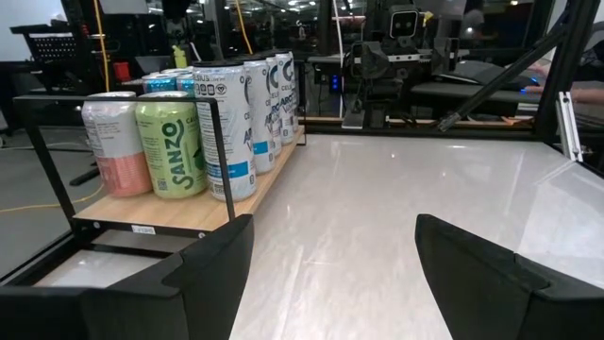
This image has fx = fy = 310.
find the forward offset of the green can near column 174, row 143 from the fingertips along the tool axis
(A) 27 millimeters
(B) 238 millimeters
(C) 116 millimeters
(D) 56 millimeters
B
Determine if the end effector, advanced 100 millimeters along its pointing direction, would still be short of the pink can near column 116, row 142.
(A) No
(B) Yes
B
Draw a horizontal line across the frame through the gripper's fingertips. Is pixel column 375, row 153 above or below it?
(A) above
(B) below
A
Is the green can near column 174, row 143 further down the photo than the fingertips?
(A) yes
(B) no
B
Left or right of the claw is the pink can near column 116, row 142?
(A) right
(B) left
B
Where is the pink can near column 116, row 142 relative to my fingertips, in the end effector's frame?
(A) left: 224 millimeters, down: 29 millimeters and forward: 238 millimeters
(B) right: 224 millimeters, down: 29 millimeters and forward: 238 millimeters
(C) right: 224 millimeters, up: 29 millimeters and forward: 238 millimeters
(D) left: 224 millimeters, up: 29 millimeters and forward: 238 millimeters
A
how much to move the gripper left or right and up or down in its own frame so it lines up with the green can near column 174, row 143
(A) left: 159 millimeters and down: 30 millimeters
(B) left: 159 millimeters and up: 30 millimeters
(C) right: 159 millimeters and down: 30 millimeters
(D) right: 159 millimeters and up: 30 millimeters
A
